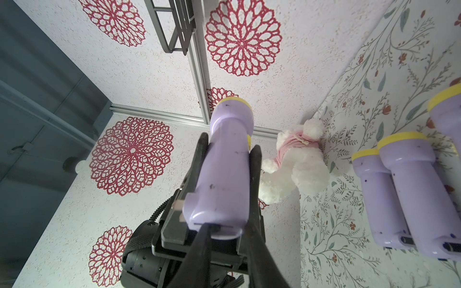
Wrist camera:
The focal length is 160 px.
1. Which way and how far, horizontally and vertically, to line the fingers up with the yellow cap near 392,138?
right by 204mm, up by 1mm
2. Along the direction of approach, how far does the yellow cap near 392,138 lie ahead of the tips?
121mm
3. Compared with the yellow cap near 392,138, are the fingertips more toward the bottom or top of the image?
bottom
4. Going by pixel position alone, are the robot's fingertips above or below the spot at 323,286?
above
